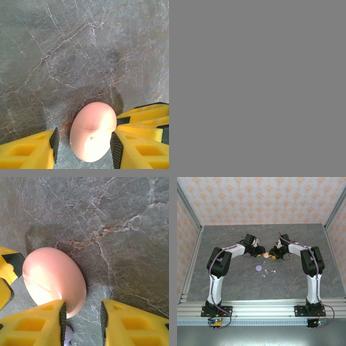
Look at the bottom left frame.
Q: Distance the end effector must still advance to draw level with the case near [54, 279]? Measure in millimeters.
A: 8 millimeters
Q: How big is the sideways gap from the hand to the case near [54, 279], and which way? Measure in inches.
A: left 0.7 inches
